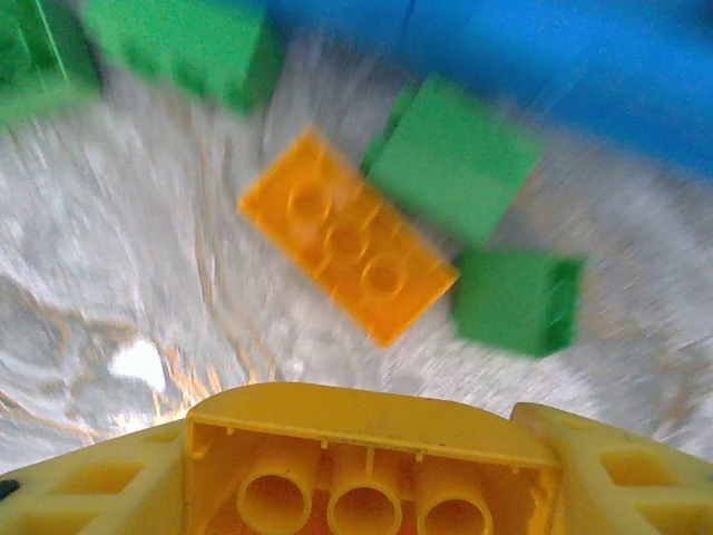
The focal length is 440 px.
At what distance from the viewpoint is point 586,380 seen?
15.8 centimetres

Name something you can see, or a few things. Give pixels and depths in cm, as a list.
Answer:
- orange-yellow lego [357, 474]: 7.0 cm

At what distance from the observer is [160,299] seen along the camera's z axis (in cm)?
15.6

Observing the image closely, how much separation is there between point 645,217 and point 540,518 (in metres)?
0.13

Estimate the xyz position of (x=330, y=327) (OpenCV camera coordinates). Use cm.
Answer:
(-1.0, 2.1, 15.6)

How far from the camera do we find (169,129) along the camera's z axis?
0.15 meters

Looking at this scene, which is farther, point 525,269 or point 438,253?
point 438,253

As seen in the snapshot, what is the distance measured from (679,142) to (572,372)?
0.275 feet

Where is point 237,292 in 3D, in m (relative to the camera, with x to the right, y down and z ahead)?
(-0.043, 0.009, 0.156)

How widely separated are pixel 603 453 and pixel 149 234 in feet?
0.48

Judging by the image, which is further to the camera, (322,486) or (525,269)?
(525,269)

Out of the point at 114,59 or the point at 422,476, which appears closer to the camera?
the point at 422,476

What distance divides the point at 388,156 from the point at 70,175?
114 mm

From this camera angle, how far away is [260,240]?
6.06 inches

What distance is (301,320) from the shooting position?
0.16 m

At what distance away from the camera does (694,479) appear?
6.2 cm

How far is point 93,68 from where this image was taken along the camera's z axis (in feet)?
0.47

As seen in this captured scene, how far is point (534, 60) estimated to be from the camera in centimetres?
10.2
